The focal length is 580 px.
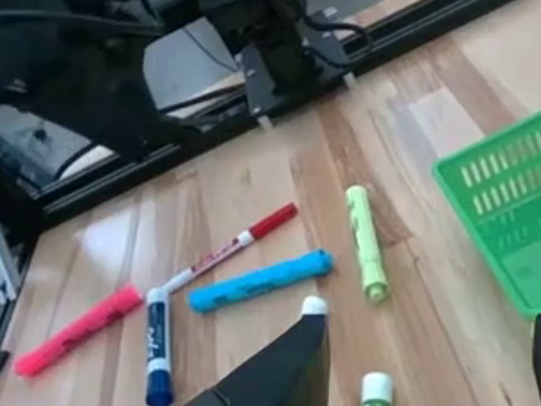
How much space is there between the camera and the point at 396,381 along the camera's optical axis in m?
0.343

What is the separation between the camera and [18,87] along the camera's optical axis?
15.02 inches

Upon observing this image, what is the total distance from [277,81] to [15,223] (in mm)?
345

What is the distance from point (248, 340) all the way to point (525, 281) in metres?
0.203

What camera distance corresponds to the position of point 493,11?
2.071ft

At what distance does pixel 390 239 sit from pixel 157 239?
26.4cm

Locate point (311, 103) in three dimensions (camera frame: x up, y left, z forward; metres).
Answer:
(0.112, -0.049, 0.668)

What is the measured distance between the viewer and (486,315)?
345 millimetres

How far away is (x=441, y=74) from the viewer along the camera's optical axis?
1.911 feet

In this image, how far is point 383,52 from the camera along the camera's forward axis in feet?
2.154

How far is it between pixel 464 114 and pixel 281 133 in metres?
0.213

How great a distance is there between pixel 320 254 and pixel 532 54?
0.956ft

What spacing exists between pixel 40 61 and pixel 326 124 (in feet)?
1.012

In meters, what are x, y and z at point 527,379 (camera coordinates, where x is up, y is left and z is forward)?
(-0.098, -0.142, 0.300)

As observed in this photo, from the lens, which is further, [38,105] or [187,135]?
[187,135]

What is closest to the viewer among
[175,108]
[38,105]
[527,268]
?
[527,268]

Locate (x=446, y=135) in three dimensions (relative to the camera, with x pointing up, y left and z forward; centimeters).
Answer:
(6.0, -15.6, 50.3)

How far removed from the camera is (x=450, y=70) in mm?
581

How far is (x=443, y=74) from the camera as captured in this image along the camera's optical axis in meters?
0.581

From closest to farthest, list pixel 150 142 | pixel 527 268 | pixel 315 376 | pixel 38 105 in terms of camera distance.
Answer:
pixel 315 376 → pixel 527 268 → pixel 38 105 → pixel 150 142

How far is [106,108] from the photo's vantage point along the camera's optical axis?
1.383 ft

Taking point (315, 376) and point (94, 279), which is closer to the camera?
point (315, 376)

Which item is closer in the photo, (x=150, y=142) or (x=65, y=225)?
(x=150, y=142)
